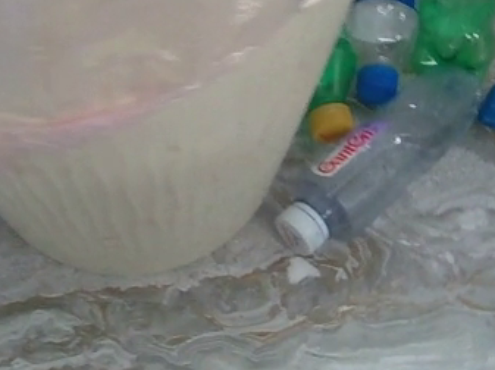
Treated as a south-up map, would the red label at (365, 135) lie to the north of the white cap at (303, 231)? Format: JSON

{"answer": "no"}

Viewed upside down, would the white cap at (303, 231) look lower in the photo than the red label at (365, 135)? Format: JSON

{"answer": "no"}

